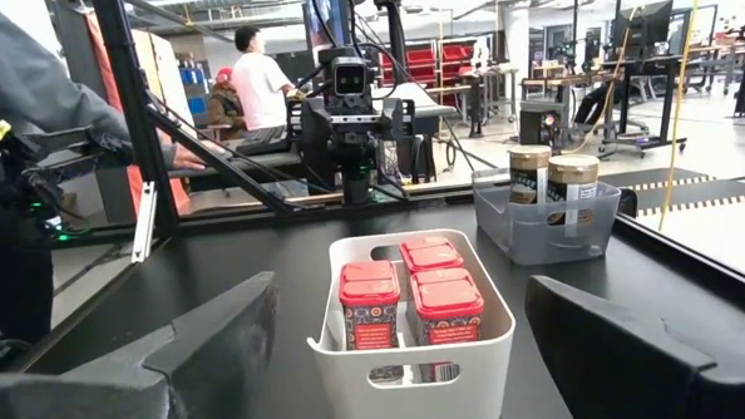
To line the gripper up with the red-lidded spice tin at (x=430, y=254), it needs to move four centimetres right.
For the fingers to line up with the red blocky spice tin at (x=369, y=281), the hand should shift one centimetre left.
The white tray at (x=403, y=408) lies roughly twenty centimetres from the fingertips.
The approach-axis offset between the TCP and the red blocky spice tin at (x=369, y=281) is twenty centimetres.
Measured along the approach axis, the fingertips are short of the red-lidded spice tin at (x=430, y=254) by twenty-two centimetres.
